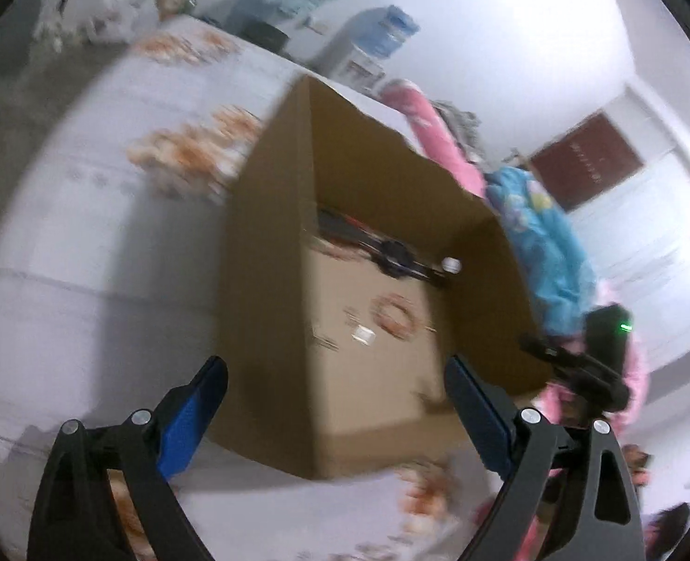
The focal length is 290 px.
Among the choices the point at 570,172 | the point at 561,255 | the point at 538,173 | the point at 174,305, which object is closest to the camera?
the point at 174,305

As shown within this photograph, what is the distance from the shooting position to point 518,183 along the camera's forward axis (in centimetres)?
74.9

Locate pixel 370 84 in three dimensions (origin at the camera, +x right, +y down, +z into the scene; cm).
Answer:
(19.1, -141.7, 171.2)

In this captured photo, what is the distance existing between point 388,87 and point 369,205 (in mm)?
733

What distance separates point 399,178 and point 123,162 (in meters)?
0.24

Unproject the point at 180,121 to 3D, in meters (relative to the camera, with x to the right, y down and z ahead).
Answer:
(-0.157, -0.153, 0.211)

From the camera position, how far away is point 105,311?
0.12 m

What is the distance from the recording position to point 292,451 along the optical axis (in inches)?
3.12

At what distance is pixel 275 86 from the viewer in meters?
0.35

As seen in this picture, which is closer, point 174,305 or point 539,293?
point 174,305

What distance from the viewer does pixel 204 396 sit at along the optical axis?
0.287 ft

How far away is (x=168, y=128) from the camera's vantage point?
19.9 centimetres

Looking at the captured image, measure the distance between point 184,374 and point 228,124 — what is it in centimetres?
24.7

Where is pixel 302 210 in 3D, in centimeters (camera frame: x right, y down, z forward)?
(-1.6, -2.6, 10.3)

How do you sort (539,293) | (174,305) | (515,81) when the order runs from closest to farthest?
(174,305) → (539,293) → (515,81)

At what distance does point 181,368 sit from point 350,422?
13.0cm

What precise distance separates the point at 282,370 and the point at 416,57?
7.256 ft

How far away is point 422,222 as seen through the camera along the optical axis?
1.041 feet

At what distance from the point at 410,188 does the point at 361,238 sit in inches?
2.76

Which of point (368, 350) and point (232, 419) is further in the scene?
point (368, 350)

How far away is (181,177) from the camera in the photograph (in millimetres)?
194

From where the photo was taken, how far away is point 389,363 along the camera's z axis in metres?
0.25

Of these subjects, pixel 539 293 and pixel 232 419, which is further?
pixel 539 293
